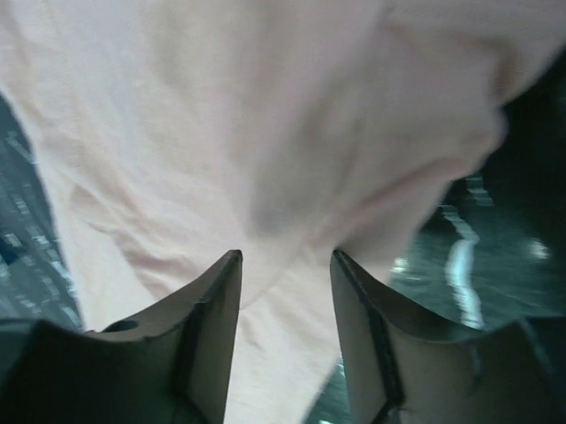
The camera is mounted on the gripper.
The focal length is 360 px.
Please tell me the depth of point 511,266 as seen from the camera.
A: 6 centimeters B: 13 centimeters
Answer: B
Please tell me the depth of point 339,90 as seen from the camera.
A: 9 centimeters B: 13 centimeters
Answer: B
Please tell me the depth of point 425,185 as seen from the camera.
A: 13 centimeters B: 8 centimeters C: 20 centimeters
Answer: A
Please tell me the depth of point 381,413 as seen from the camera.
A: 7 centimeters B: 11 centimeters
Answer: A
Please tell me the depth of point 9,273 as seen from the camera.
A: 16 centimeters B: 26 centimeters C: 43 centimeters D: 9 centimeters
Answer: C
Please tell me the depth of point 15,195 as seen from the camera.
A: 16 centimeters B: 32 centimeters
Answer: B
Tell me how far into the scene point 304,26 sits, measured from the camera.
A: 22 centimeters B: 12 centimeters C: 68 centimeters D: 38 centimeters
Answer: B
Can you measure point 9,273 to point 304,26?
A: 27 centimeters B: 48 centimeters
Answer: B
